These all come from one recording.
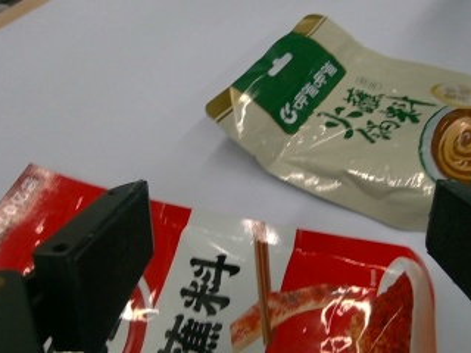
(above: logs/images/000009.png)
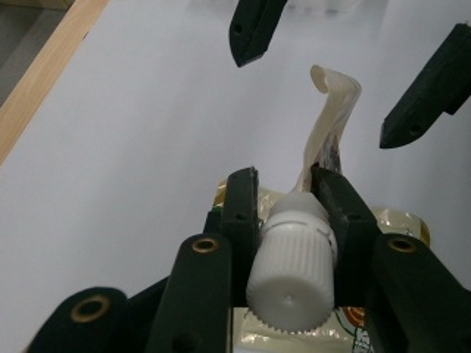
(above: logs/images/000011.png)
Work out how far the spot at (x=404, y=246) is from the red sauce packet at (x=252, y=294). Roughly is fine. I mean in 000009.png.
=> They're about 7 cm apart.
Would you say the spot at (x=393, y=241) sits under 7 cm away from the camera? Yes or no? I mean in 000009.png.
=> no
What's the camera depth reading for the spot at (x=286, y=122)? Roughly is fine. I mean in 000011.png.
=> 31 cm or so.
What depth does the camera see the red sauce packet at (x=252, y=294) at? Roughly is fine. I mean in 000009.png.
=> Depth: 14 cm.
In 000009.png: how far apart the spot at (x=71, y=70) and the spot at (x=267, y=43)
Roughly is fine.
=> Roughly 17 cm.
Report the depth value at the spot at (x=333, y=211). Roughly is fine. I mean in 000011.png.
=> 9 cm from the camera.
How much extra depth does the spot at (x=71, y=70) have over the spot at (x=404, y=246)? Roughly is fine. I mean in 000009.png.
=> Something like 14 cm.
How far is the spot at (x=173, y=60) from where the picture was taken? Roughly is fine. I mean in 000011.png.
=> That's 38 cm.
